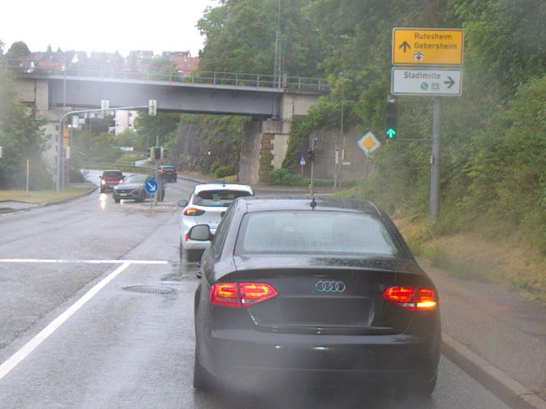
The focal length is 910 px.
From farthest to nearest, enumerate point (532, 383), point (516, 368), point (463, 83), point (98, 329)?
point (463, 83), point (98, 329), point (516, 368), point (532, 383)

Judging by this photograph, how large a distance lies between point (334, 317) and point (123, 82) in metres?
72.6

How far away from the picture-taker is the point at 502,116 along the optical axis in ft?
61.5

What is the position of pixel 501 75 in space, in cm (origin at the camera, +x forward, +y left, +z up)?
(2356, -586, 317)

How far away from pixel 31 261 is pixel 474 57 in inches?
508

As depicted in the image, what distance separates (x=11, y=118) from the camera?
211 feet

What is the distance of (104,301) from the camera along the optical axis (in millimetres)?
11428

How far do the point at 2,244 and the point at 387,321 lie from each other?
16.7 m

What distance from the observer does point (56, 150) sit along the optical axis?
75434 mm

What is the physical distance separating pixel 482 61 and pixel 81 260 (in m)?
9.87

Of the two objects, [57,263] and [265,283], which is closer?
[265,283]

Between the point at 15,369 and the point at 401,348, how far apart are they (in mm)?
3140

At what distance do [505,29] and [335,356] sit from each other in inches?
621

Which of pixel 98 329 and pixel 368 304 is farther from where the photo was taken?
pixel 98 329

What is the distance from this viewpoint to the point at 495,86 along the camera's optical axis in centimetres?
2156

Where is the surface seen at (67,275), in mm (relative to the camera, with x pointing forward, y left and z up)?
(14380, 3254, -1073)

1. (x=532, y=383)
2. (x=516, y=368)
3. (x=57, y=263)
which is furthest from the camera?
(x=57, y=263)

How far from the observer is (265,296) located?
5.87 m

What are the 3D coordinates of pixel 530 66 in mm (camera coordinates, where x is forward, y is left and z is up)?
(20284, -5692, 2909)

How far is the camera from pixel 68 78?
74.9m

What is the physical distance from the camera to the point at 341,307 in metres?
5.88

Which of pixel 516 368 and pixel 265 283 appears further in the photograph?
pixel 516 368

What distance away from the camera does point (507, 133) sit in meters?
19.8
